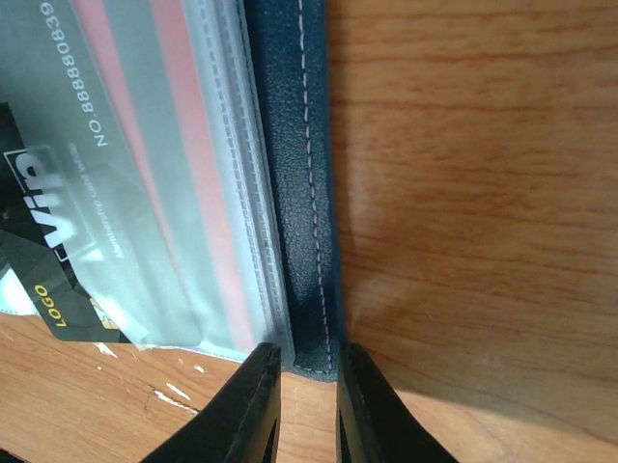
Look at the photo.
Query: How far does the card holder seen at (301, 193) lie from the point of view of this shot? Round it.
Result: The estimated depth of the card holder seen at (301, 193) from the camera is 7 cm.
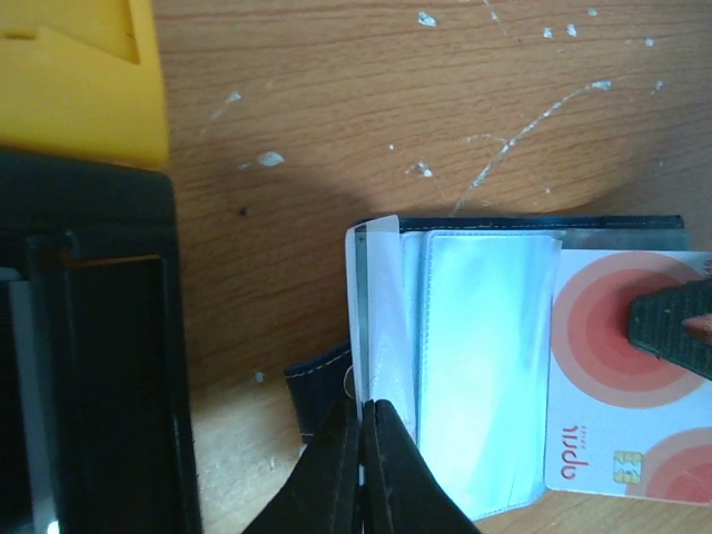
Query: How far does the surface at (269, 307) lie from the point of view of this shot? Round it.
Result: The estimated depth of the surface at (269, 307) from the camera is 12 cm.
